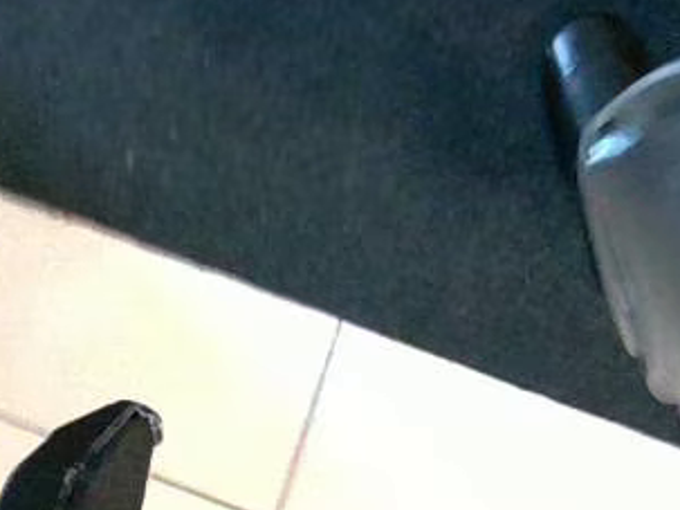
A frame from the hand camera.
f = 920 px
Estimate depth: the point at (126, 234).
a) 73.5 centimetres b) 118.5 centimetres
a
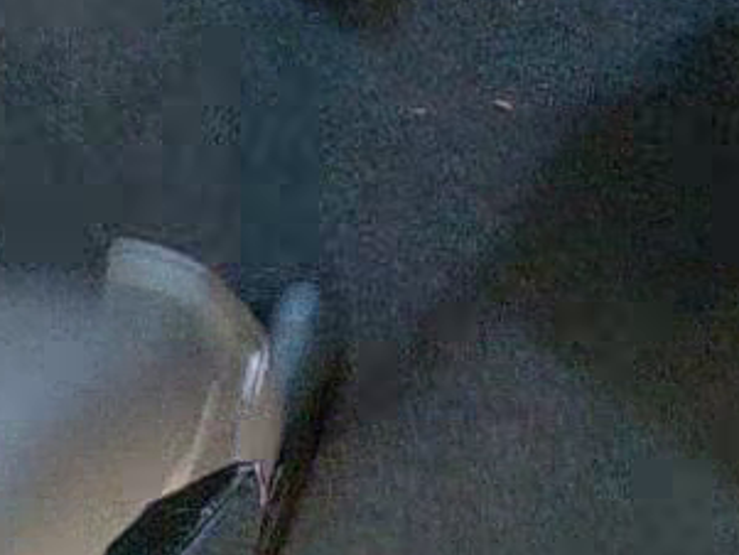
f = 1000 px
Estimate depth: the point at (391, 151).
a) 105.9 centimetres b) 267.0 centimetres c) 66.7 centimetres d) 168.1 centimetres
c
